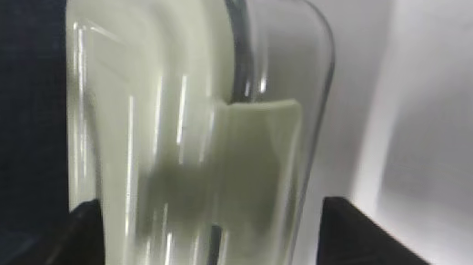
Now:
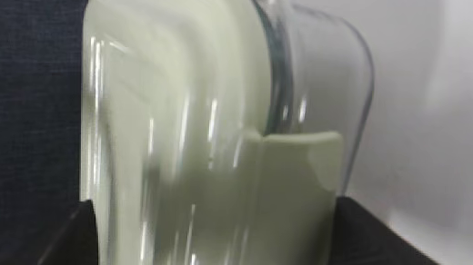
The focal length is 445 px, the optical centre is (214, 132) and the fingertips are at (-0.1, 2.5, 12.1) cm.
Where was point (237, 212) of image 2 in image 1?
[210, 173]
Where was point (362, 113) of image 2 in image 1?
[324, 85]
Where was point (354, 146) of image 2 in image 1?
[318, 116]
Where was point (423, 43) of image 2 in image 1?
[374, 19]
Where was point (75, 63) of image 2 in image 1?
[60, 48]
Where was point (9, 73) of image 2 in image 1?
out of view
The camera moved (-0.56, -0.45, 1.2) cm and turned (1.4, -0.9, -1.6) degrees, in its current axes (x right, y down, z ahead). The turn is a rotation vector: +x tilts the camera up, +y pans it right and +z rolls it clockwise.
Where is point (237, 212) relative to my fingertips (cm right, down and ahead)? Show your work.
Match in image 1: (210, 173)
Lens distortion: small
With the camera's turn undone = (210, 173) rotated by (-1.4, 0.9, 1.6) degrees = (216, 184)
Shift in y = 184 - 212 = -28 px
Pixels from centre = 184 - 132 = 52 px
Depth = (focal length · move down - pixels from centre · move ahead) / shift = (445 · (-0.45) - 52 · 1.2) / (-28) = (-200.25 - 62.4) / (-28) = -262.65 / (-28) = 9.4 cm
Right of the camera = (x - centre x) · depth / focal length = (237 - 214) · 9.4 / 445 = 0.5 cm
Down from the camera = (y - centre y) · depth / focal length = (212 - 132) · 9.4 / 445 = 1.7 cm
From the fingertips = (right, down, depth) - fingertips = (0.5, 1.7, 9.4) - (-0.1, 2.5, 12.1) = (0.6, -0.8, -2.7) cm
Between the fingers? no
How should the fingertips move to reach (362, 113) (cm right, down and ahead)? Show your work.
Match in image 1: (324, 85)
Lens distortion: small
With the camera's turn undone = (324, 85) rotated by (-1.4, 0.9, 1.6) degrees = (332, 99)
Shift in x = 332 - 362 = -30 px
Pixels from centre = 332 - 214 = 118 px
Depth = (focal length · move right - pixels from centre · move ahead) / shift = (445 · (-0.56) - 118 · 1.2) / (-30) = (-249.2 - 141.6) / (-30) = -390.8 / (-30) = 13.0 cm
Right of the camera = (x - centre x) · depth / focal length = (362 - 214) · 13.0 / 445 = 4.3 cm
Down from the camera = (y - centre y) · depth / focal length = (113 - 132) · 13.0 / 445 = -0.6 cm
From the fingertips = (right, down, depth) - fingertips = (4.3, -0.6, 13.0) - (-0.1, 2.5, 12.1) = (4.4, -3.1, 0.9) cm
Between the fingers? no
